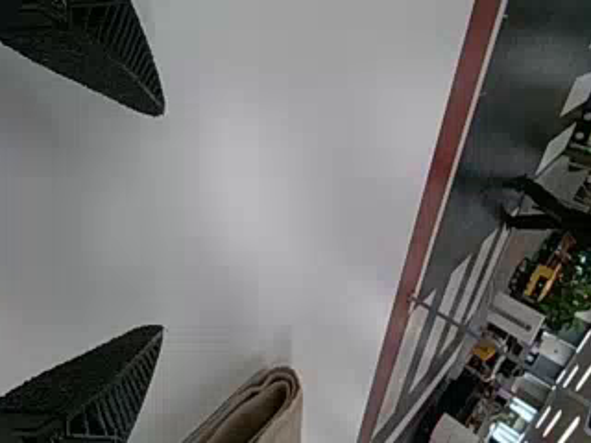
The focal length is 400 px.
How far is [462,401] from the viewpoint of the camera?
7944 mm

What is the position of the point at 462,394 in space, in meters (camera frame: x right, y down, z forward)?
(3.470, 3.584, 8.023)

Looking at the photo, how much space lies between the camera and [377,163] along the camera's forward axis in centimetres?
42.0

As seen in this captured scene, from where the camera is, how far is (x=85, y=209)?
21.5 cm

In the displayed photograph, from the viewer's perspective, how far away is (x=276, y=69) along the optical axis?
266 mm

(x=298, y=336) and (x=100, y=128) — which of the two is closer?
(x=100, y=128)

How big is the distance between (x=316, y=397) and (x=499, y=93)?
3.26 meters

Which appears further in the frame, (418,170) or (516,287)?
(516,287)

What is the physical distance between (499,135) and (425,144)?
360.5cm

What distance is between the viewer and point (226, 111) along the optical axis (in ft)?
0.83

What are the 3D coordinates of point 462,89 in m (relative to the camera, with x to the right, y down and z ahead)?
(1.092, -0.863, 2.523)

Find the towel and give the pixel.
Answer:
(279, 407)

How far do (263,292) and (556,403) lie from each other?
1085.4cm

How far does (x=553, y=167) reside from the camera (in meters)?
6.39

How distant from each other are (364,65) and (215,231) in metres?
0.19

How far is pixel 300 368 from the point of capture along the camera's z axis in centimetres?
49.7

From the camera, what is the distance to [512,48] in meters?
2.88

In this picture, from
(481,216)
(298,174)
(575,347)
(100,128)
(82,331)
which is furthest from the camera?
(575,347)
